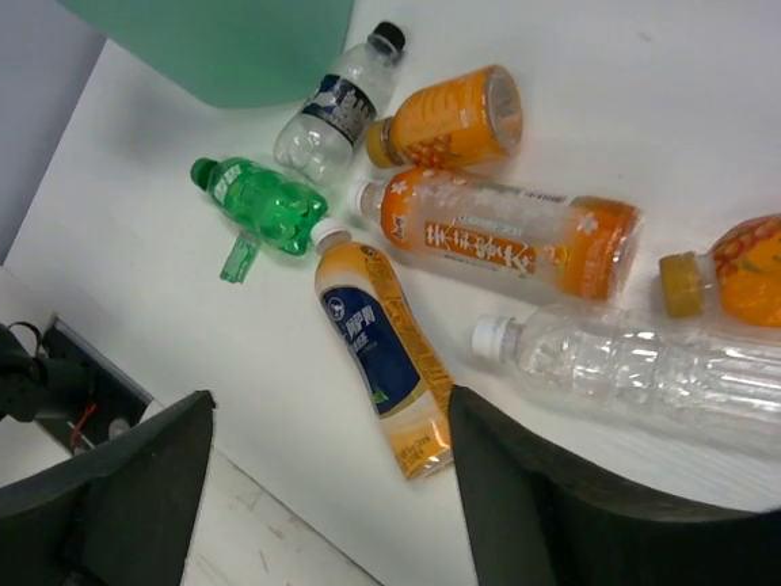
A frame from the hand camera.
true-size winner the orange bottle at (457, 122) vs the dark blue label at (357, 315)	the orange bottle
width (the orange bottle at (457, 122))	2.4 inches
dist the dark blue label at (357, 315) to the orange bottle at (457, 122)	5.9 inches
